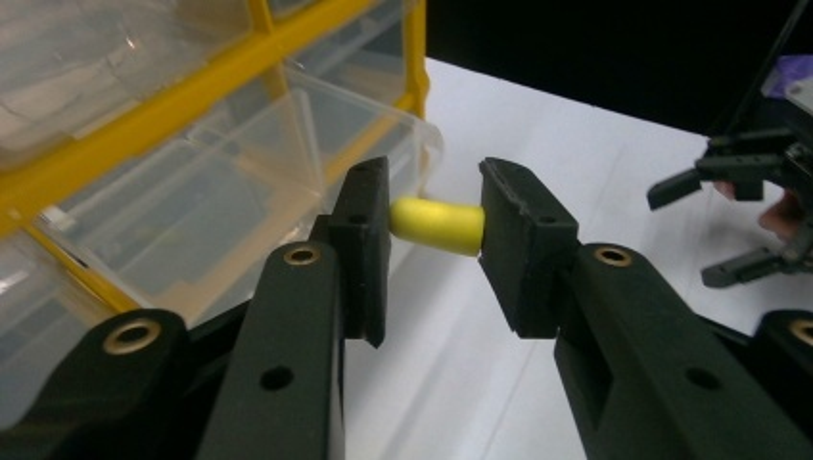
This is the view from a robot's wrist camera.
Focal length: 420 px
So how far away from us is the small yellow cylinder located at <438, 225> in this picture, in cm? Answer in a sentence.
Along the camera's viewing axis, the small yellow cylinder located at <438, 225> is 9.6 cm out.

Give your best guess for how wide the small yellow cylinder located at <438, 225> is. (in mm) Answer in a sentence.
A grasp on the small yellow cylinder located at <438, 225> requires a jaw opening of about 11 mm.

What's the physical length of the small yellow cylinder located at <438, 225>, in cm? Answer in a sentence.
The true length of the small yellow cylinder located at <438, 225>, not its pixel size, is 2.1 cm.

